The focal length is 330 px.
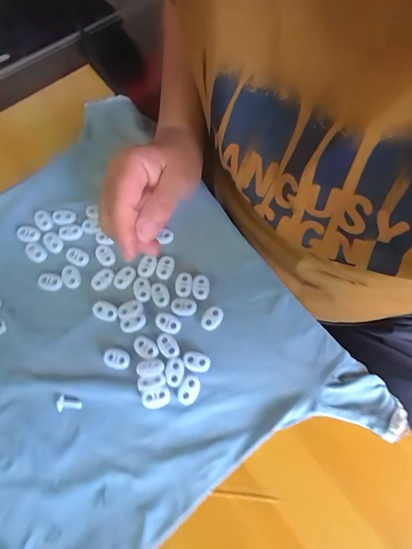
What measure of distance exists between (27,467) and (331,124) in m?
0.332

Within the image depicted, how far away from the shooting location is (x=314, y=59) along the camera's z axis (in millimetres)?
188

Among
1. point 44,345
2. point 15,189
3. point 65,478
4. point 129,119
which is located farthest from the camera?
point 129,119

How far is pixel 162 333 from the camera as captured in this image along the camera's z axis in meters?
0.282

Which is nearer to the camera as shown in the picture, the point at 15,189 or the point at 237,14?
the point at 237,14

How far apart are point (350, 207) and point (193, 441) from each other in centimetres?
21.1

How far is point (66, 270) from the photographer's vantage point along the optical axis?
30.2 cm

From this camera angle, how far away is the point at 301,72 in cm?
19.8

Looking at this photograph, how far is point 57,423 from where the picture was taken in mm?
268

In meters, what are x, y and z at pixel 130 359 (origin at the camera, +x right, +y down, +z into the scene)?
(-0.064, 0.071, 0.278)

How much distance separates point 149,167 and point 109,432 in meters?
0.211

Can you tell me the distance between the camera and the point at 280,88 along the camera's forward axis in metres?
0.212

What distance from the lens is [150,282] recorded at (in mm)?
299

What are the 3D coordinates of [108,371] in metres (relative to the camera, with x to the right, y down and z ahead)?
(-0.082, 0.082, 0.277)

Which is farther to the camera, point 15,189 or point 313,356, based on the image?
point 15,189

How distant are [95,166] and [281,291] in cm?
23.5

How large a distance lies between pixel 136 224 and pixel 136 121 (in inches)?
7.25

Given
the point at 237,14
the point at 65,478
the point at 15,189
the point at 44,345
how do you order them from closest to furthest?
the point at 237,14, the point at 65,478, the point at 44,345, the point at 15,189

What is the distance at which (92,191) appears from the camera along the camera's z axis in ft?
1.140

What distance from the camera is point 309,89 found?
19.9 centimetres

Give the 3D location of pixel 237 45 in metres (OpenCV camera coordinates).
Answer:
(0.020, -0.147, 0.205)

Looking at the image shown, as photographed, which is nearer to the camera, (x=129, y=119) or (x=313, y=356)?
(x=313, y=356)

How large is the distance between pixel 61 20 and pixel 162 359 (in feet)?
1.745
